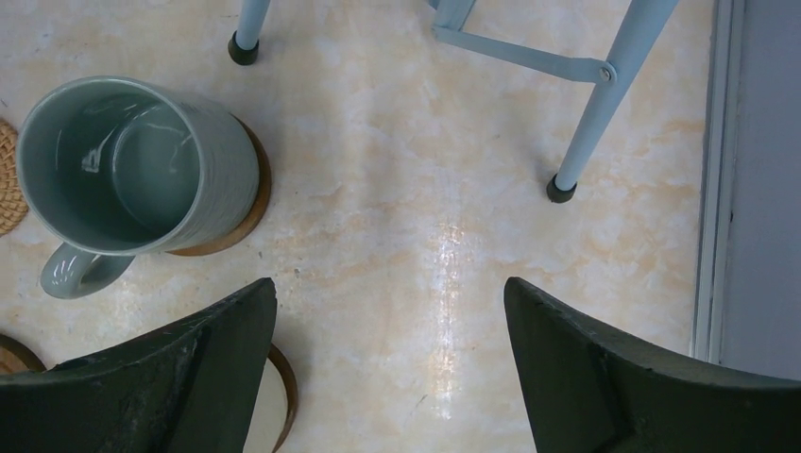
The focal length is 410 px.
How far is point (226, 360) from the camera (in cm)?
10.3
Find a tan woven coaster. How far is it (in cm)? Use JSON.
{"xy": [12, 202], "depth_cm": 28.5}
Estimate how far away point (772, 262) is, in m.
0.323
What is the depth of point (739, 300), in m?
0.351
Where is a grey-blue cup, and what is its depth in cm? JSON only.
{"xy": [137, 165], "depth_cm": 27.7}
